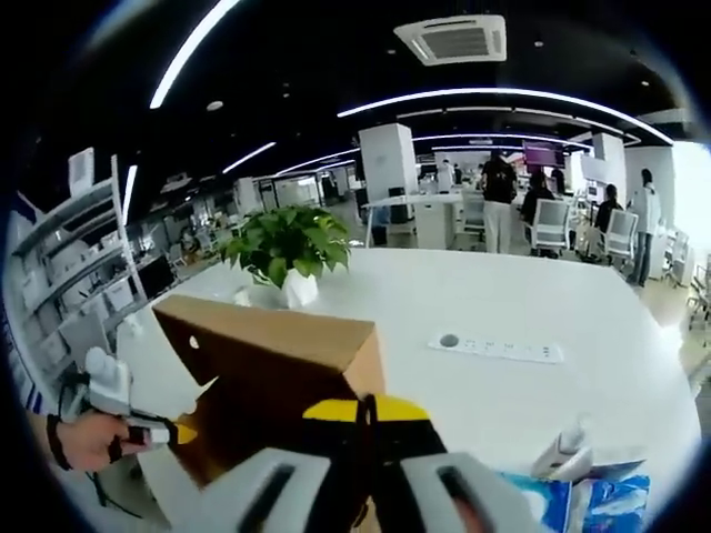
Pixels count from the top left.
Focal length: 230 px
Along the viewing direction, how far away is the spot at (443, 217)?
1: 1.31 m
2: 2.88 m
-> 2
What's the distance from my viewpoint to the spot at (173, 211)?
1: 4.23 m
2: 2.60 m
-> 1
Could you estimate how far the spot at (399, 168) is from the camera?
1: 2.45 m
2: 4.86 m
-> 2
Depth of the spot at (378, 182) from the viewer?
1: 2.50 m
2: 5.25 m
-> 2
